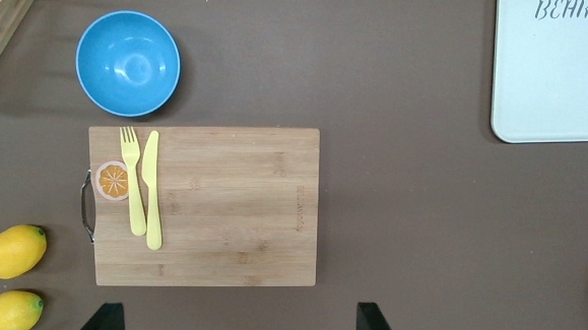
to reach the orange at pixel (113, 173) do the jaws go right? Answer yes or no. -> no
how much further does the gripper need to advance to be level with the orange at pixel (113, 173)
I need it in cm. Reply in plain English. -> For the fingertips to be even with the orange at pixel (113, 173), the arm must advance 39.8 centimetres.
